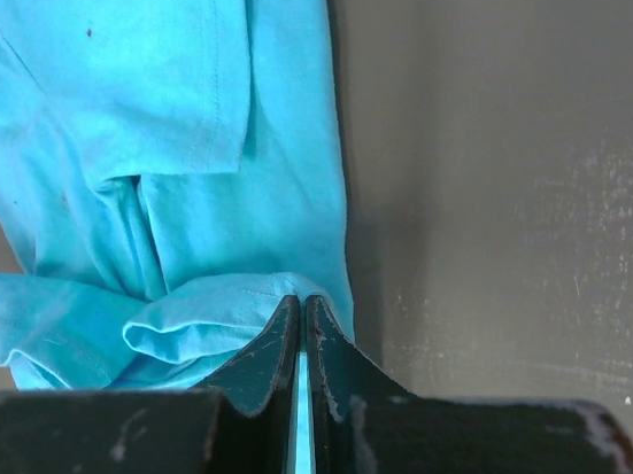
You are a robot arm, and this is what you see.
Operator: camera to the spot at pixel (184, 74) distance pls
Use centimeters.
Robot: 17.3 cm
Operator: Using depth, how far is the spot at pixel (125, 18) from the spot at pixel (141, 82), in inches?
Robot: 1.0 in
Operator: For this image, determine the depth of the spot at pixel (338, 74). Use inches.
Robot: 6.6 in
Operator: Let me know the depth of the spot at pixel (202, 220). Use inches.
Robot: 7.5 in
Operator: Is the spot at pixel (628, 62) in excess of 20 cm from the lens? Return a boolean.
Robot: false
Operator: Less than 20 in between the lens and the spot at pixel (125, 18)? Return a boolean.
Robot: true
